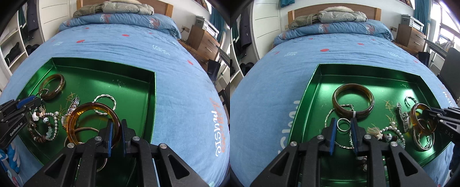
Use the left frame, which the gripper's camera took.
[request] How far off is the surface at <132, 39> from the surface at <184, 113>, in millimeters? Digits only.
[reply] 399
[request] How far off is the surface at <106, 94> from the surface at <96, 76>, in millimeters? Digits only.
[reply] 57
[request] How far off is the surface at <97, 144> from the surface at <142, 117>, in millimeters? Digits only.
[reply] 96
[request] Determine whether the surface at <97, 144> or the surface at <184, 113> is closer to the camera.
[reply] surface at <97, 144>
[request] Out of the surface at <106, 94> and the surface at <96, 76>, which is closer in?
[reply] surface at <106, 94>
